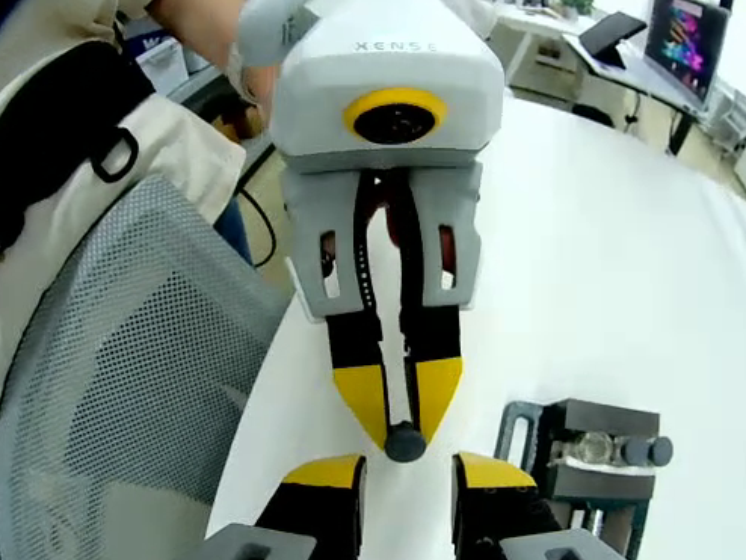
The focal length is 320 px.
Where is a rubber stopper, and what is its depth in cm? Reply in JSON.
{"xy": [406, 444], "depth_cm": 12.8}
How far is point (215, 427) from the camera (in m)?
0.226
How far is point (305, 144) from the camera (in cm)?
9.1
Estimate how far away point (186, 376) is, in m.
0.205
